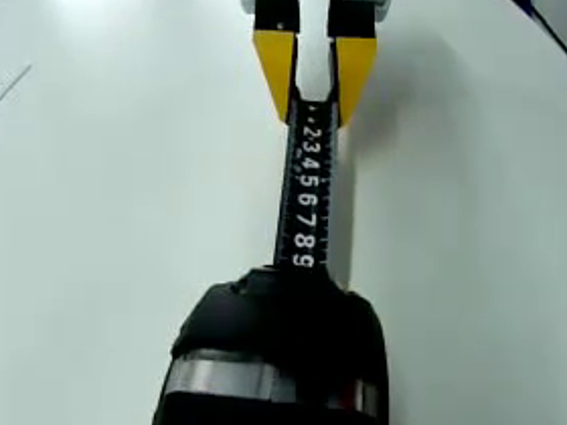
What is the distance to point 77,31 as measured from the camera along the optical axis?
1.502 ft

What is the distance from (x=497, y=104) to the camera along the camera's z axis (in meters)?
0.296

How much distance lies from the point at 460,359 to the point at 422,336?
0.019 metres

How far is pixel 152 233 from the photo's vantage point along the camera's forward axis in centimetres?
21.0

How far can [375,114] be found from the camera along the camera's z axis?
0.277m

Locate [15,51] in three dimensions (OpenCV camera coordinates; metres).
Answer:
(-0.339, -0.237, 0.458)

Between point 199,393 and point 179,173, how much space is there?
18.2cm

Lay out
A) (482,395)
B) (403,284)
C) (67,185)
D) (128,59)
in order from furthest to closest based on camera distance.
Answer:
(128,59)
(67,185)
(403,284)
(482,395)

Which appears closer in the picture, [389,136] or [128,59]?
[389,136]

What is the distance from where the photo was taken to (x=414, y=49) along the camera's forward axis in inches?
14.01

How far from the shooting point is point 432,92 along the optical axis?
0.988ft

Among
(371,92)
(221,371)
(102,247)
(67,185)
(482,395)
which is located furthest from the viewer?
(371,92)

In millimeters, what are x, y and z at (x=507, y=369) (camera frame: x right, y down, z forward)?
(95, 60, 154)

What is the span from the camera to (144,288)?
18.7 centimetres

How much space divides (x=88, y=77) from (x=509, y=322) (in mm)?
371

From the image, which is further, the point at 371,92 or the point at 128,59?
the point at 128,59

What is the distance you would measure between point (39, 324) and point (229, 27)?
33.0 cm

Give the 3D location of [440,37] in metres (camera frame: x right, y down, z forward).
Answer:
(0.150, -0.182, 0.383)

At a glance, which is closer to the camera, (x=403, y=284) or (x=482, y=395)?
(x=482, y=395)

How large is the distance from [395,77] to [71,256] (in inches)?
10.06

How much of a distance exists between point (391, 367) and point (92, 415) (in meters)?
0.122

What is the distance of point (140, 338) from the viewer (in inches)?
6.64

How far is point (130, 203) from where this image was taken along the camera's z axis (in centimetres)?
22.6
